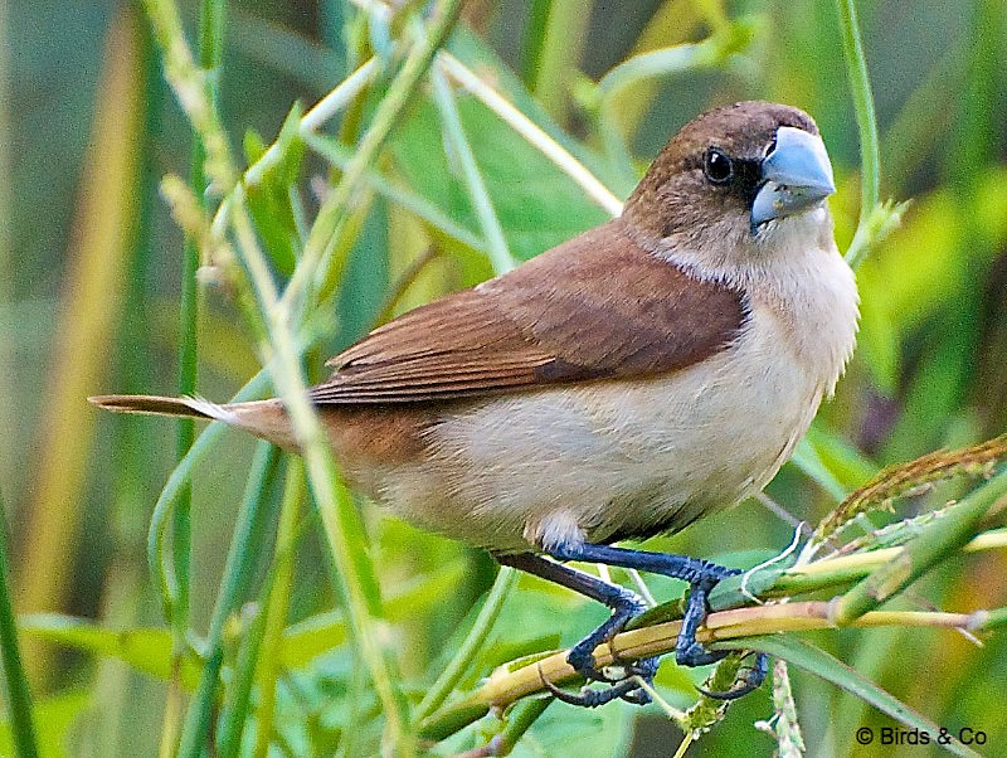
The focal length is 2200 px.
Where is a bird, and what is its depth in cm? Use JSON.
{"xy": [606, 378], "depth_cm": 30.1}
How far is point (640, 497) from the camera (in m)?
0.292
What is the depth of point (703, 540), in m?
0.390
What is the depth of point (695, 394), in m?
0.292
